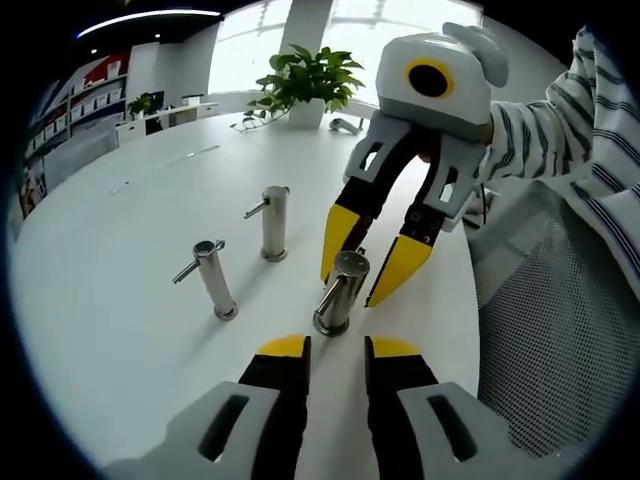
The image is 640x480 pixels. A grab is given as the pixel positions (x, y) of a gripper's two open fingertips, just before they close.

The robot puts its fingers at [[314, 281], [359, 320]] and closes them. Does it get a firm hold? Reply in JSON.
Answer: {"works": true}

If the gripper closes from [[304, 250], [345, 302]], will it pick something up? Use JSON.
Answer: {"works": false, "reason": "finger_hits_object"}

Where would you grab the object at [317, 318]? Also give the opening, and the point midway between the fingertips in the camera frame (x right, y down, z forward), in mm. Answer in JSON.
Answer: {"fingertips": [[313, 277], [352, 327]], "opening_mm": 42, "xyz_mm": [-2, 34, 124]}

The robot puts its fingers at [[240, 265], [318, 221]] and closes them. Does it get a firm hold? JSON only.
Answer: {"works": false, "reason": "slips"}

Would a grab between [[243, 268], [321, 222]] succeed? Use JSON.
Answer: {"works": false, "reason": "misses"}

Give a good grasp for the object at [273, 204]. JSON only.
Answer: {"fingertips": [[224, 248], [300, 210]]}

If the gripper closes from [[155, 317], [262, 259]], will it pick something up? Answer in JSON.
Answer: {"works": true}

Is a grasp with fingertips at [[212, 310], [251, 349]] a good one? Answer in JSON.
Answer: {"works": false, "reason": "misses"}

